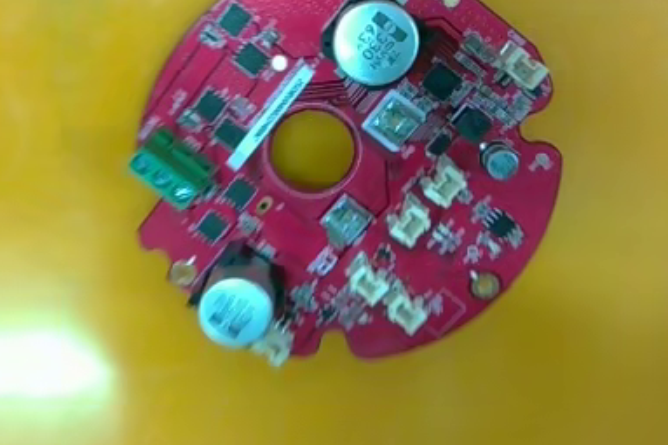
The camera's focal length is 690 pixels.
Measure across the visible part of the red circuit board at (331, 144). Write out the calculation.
Actual size ≈ 9.6 cm
Opposite edges: (193, 28), (504, 289)
Apparent size = sqrt((504 - 193)^2 + (289 - 28)^2) = 406 px
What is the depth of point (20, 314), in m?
0.174
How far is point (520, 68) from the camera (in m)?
0.145
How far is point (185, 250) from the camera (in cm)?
16.4
